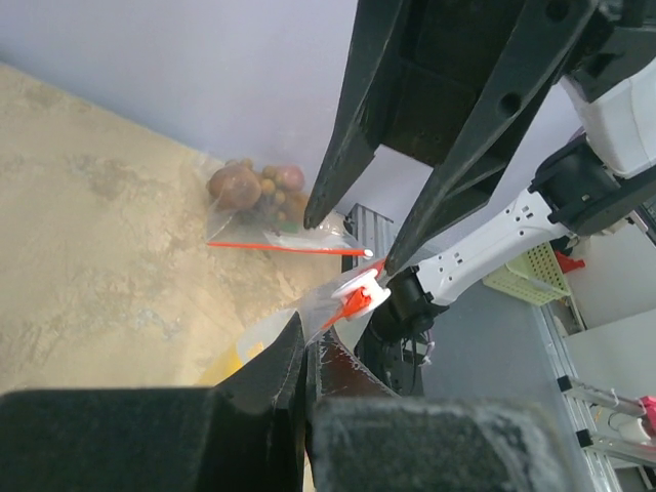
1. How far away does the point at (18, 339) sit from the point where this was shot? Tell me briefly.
0.420 meters.
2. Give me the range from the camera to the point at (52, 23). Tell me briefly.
Depth: 0.624 meters.
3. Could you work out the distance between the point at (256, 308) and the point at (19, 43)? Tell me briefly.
About 0.588 meters.
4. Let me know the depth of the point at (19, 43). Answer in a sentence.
I'd say 0.651 meters.
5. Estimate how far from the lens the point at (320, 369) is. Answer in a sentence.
Its depth is about 0.088 meters.
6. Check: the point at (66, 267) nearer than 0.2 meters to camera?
no
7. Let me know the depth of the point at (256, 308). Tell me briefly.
0.597 meters or so.
